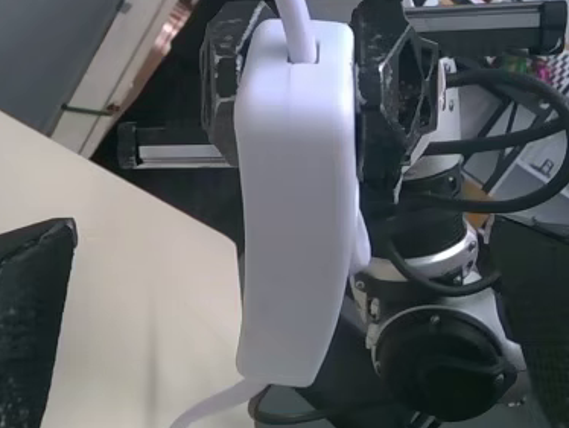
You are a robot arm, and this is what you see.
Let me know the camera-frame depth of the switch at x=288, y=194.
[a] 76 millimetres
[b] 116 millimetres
[a] 76 millimetres
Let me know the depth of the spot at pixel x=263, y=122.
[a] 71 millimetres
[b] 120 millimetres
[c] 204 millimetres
[a] 71 millimetres
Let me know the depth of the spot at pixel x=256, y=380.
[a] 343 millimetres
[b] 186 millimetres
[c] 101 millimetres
[c] 101 millimetres
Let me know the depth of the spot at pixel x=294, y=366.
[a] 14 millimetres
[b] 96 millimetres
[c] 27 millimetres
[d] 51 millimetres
[b] 96 millimetres
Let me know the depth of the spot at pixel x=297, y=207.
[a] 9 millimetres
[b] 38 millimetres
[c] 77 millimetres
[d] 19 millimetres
[c] 77 millimetres
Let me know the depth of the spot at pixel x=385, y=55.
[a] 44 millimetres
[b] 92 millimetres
[b] 92 millimetres
